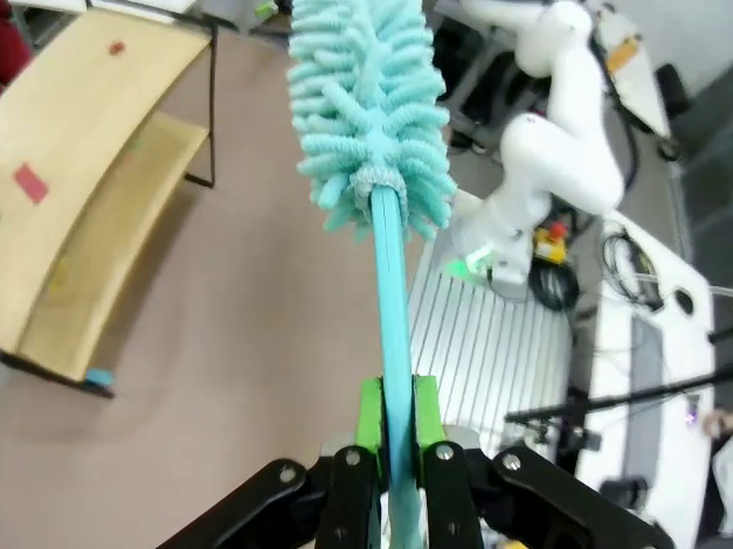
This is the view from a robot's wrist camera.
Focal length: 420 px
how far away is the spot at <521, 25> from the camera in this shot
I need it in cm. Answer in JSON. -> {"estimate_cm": 75.9}
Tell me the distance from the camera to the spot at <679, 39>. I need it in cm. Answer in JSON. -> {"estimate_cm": 223.2}
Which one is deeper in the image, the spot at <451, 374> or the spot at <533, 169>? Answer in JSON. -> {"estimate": "spot at <451, 374>"}
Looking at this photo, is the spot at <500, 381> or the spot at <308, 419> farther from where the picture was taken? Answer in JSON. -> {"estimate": "spot at <500, 381>"}
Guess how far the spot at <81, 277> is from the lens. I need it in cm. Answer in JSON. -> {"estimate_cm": 45.3}
